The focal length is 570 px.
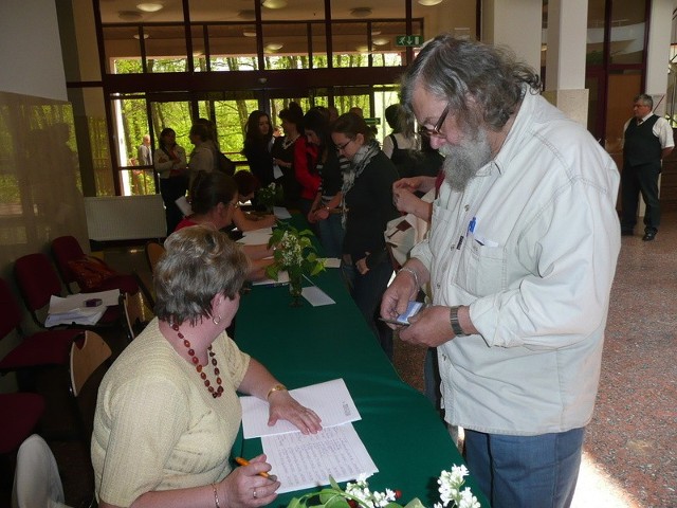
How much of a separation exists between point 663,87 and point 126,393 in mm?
10412

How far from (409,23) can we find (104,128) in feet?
16.5

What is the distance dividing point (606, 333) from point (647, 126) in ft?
14.8

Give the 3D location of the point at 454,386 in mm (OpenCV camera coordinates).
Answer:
(324, 372, 1608)

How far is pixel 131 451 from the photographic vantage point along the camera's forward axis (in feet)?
4.25

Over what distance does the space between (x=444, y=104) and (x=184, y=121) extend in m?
8.06

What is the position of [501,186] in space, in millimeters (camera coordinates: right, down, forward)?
(412, -169, 1446)

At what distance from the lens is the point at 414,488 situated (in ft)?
4.36

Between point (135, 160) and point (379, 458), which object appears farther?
point (135, 160)

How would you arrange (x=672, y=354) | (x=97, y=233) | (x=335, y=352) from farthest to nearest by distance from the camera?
(x=97, y=233), (x=672, y=354), (x=335, y=352)

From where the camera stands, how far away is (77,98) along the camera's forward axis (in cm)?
847

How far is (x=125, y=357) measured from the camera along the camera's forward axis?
1.47 meters

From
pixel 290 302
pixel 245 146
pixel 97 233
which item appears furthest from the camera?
pixel 97 233

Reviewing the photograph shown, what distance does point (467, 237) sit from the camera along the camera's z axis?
1528mm

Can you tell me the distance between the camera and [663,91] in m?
9.42

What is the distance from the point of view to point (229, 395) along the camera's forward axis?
5.47 ft

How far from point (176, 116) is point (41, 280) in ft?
16.9

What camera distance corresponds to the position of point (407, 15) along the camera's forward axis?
9156 millimetres

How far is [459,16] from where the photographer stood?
9250 millimetres

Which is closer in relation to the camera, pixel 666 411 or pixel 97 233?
pixel 666 411

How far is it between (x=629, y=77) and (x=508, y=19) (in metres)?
2.45

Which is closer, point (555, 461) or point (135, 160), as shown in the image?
point (555, 461)

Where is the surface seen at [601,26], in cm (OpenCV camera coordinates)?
(432, -372, 943)
